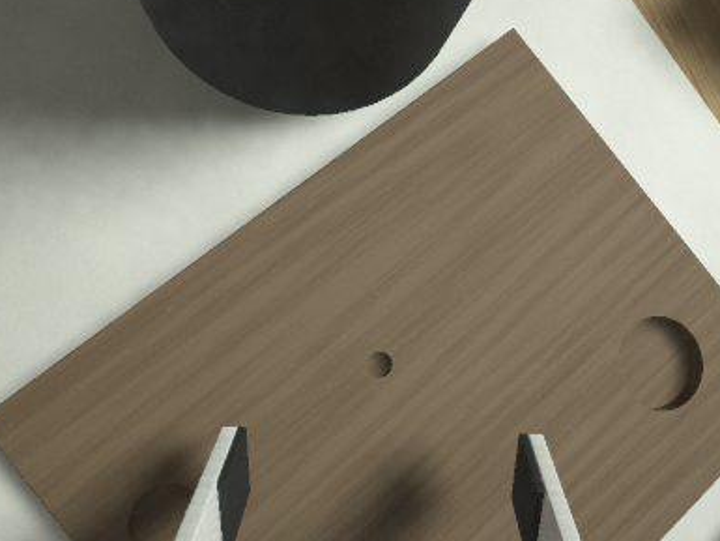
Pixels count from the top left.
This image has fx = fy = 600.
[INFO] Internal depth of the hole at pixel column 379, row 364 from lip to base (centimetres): 0.4 centimetres
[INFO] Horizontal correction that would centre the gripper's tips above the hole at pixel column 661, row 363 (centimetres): 10.4 centimetres
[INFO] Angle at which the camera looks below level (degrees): 82 degrees
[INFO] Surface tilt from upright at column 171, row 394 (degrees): 90 degrees
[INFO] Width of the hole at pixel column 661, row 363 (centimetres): 3.2 centimetres
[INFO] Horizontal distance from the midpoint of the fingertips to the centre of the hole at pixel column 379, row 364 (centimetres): 2.5 centimetres
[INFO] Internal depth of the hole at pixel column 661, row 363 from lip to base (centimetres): 0.7 centimetres
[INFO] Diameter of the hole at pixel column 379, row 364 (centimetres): 0.8 centimetres
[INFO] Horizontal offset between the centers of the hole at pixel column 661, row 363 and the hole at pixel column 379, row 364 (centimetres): 9.9 centimetres
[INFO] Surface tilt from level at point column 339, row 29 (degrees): 89 degrees
